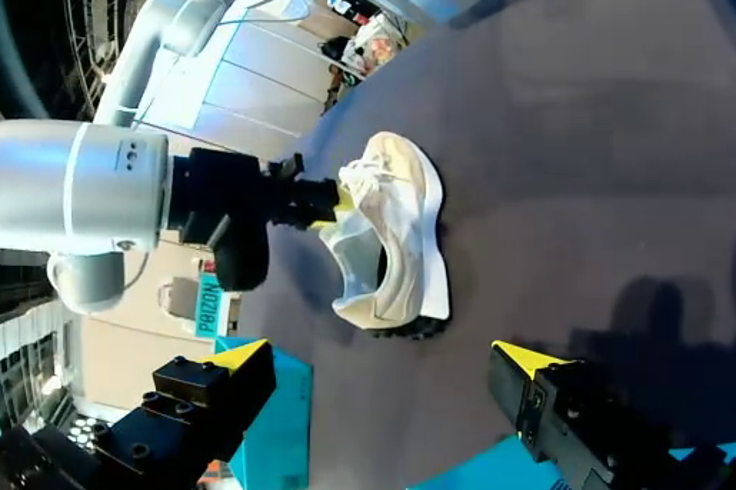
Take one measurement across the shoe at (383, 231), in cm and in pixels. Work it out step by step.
Real span ≈ 13.9 cm
Edge pixels: (319, 235), (434, 228)
Apparent span = √((434 - 319)² + (235 - 228)²) = 115 px
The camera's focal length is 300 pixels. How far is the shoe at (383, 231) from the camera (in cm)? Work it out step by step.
Depth = focal length · real span / apparent span = 300 · 13.9 / 115 = 36.3 cm
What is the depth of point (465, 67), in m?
0.40
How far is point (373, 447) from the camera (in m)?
0.36
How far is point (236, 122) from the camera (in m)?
2.13
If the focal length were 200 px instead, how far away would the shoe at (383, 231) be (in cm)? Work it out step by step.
Depth = focal length · real span / apparent span = 200 · 13.9 / 115 = 24.2 cm
